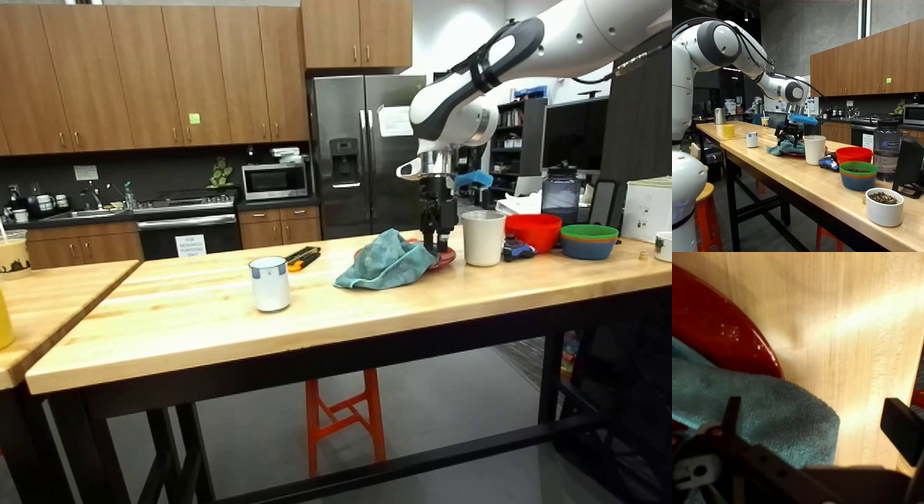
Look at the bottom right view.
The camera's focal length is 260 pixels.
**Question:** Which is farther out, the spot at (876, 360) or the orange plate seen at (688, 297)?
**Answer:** spot at (876, 360)

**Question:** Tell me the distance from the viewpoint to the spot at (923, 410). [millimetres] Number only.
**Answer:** 1898

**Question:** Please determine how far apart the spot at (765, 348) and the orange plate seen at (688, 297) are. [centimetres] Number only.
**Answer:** 5.7

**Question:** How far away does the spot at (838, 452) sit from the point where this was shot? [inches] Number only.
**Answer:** 11.1

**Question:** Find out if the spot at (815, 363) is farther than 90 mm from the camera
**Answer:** Yes.

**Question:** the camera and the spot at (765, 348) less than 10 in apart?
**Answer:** Yes.

